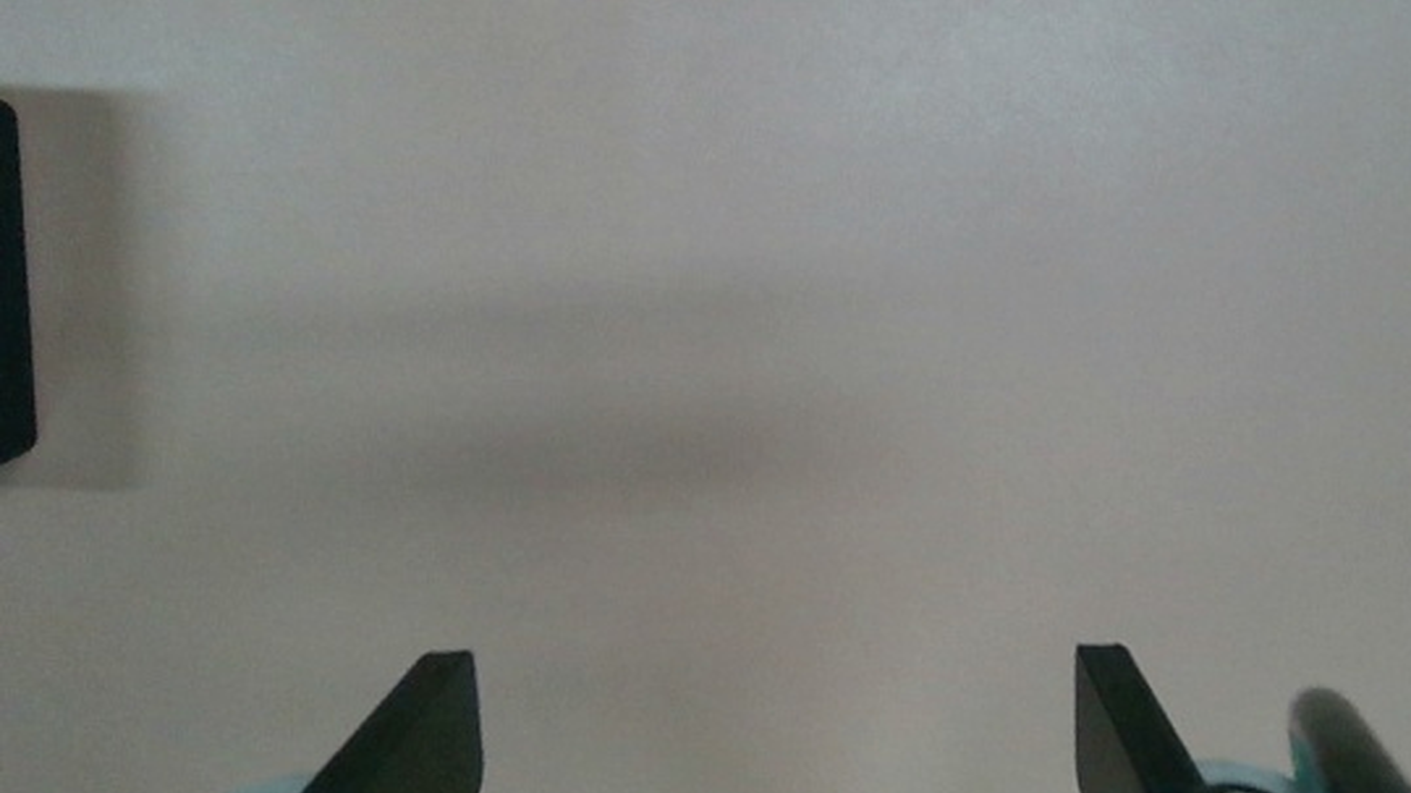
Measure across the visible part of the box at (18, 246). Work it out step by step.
Physical size ~ 20.2 cm
Endpoints: (18, 132), (18, 456)
Size in pixels = 456 - 132 = 324 px
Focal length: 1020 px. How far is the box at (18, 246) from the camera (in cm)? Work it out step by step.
Depth = focal length * physical size / size in pixels = 1020 * 20.2 / 324 = 63.6 cm
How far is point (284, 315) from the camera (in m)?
0.632
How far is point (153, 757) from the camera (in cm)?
67.5
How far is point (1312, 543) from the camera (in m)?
0.652
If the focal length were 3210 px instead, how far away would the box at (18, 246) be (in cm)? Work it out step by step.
Depth = focal length * physical size / size in pixels = 3210 * 20.2 / 324 = 200.1 cm
